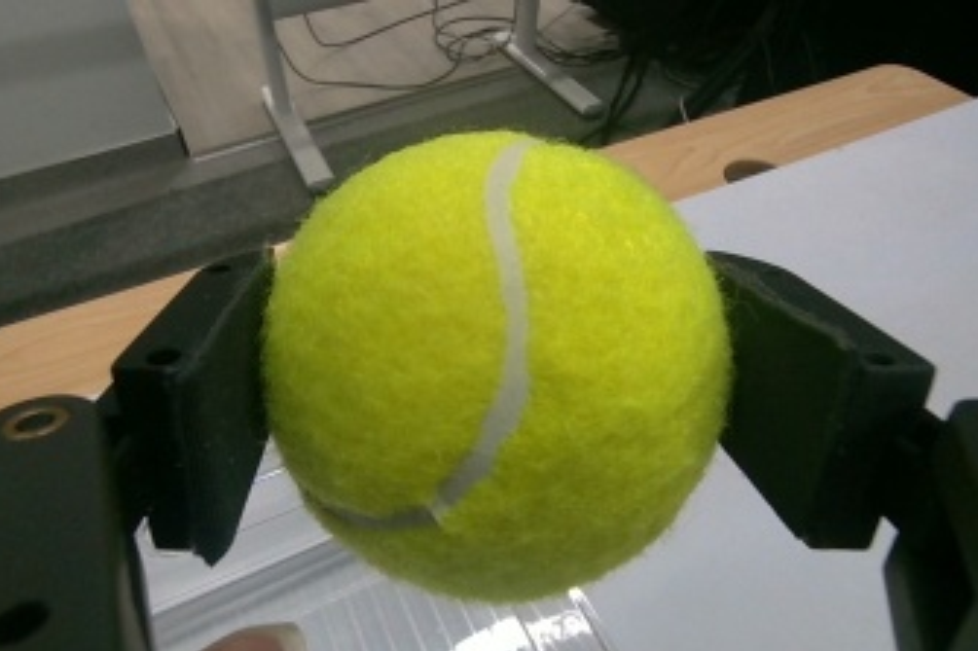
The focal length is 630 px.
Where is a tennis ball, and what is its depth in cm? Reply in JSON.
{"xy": [494, 343], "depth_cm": 7.7}
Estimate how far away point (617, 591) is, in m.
0.256
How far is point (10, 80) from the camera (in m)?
1.408
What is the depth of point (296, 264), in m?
0.094
